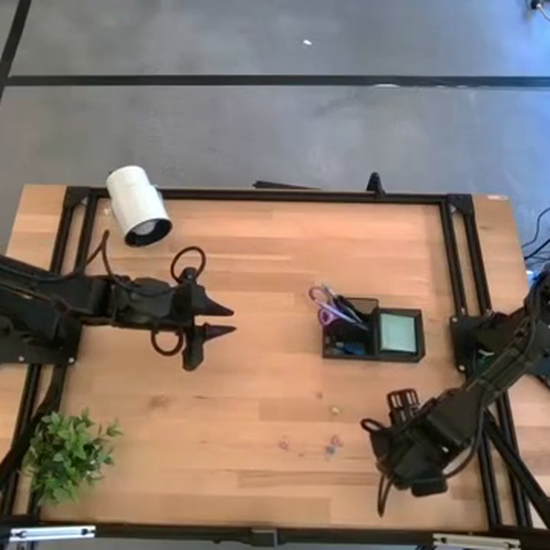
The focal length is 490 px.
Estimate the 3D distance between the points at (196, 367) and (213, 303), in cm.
12.4
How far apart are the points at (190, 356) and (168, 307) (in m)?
0.09
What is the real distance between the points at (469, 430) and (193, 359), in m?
0.43
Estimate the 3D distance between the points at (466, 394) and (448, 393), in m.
0.04
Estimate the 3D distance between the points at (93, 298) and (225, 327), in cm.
23.1
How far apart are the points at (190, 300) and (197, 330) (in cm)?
6.9
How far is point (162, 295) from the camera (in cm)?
73.8
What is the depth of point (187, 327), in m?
0.83
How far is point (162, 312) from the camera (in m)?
0.80
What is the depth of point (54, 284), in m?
0.74
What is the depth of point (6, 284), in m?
0.72
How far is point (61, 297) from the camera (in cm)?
74.4
